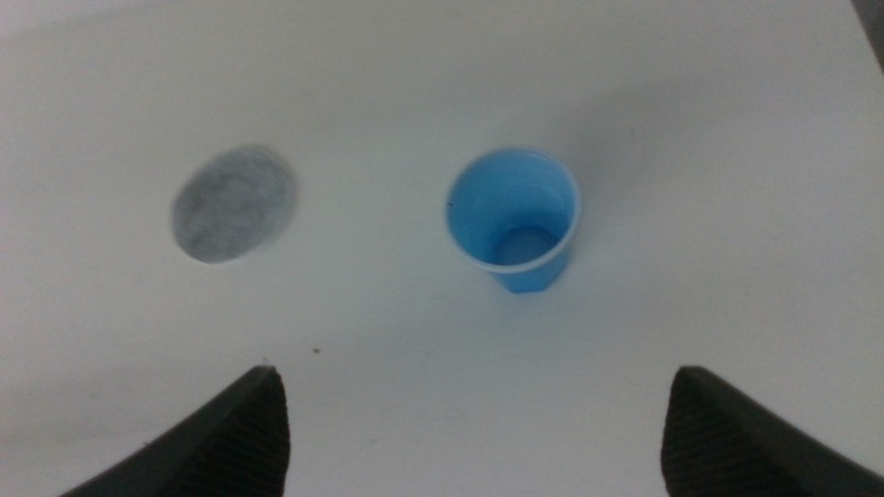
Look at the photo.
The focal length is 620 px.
Q1. Which way is the cup at pixel 514,221, left or right of the gripper jaws?
A1. right

Q2. Would the gripper still be short of the cup at pixel 514,221 after advancing 63 cm in the direction it points?
A2. no

